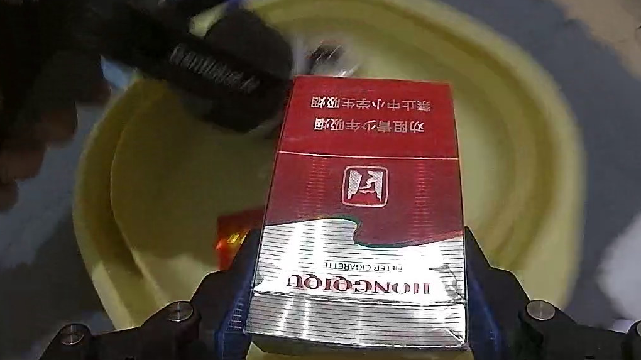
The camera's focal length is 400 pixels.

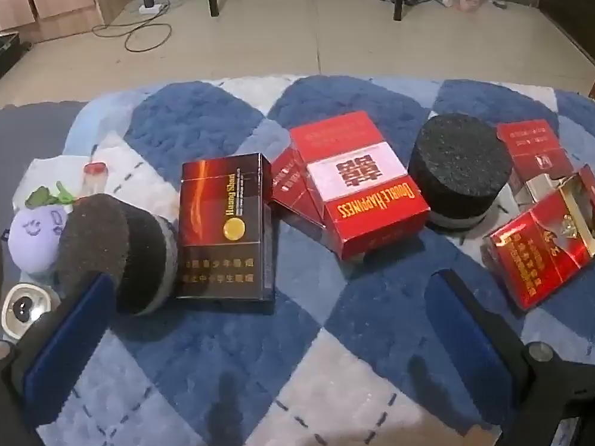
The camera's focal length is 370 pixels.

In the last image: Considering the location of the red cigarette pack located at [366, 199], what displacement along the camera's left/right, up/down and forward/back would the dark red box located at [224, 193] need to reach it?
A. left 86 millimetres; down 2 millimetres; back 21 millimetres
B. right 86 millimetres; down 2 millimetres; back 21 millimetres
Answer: B
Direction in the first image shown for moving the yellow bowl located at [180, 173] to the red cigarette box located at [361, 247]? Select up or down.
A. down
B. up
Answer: A
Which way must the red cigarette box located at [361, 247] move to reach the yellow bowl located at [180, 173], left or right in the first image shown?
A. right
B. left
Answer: B
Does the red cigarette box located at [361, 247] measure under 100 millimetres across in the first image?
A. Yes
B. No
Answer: A
